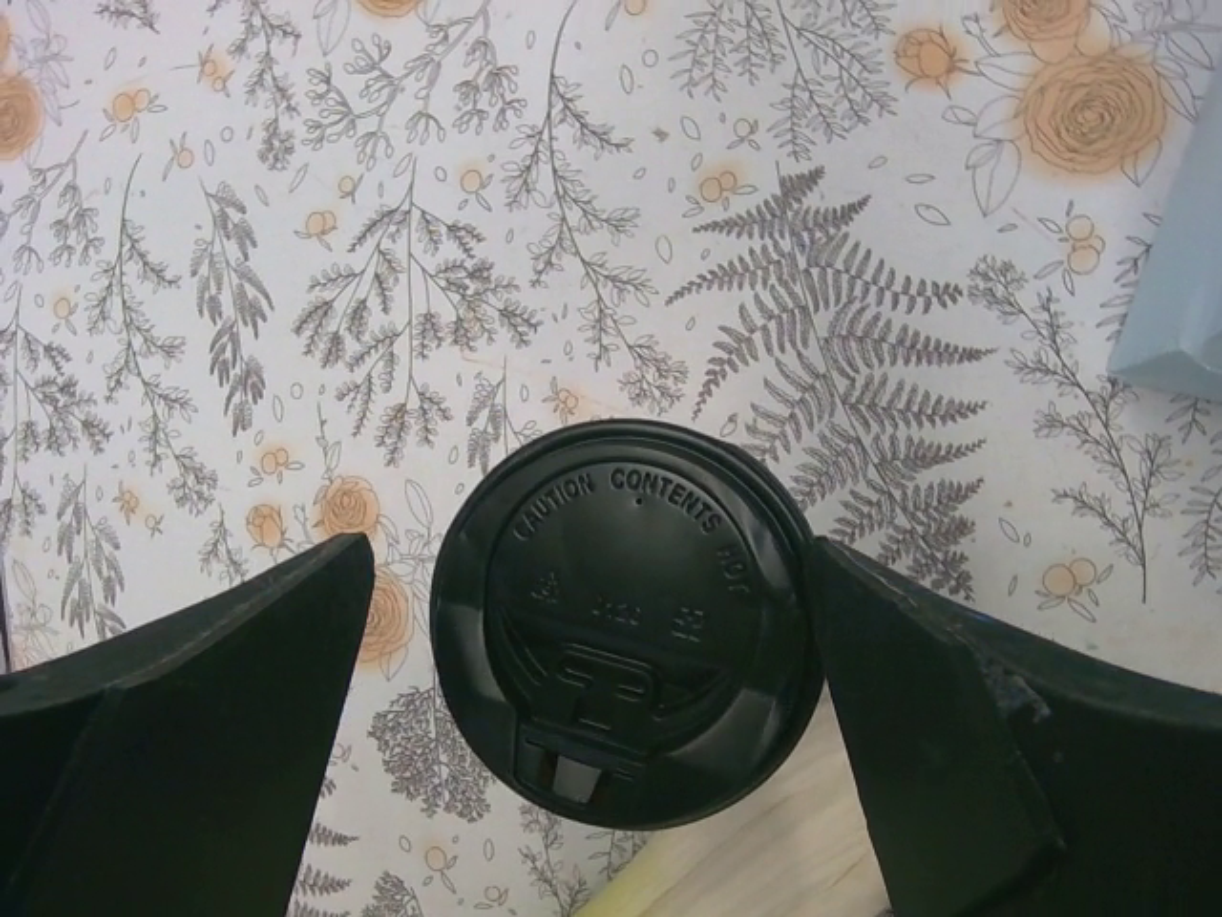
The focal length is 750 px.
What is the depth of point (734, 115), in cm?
26.9
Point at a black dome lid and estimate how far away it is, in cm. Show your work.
Pixel: (631, 673)
Opposite edges: (607, 420), (641, 828)
Apparent size = √((641 − 607)² + (828 − 420)²) = 409 px
Physical size ≈ 8.2 cm
Depth = focal length × physical size / apparent size = 750 × 8.2 / 409 = 15.0 cm
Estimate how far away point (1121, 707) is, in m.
0.067
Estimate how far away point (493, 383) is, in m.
0.288
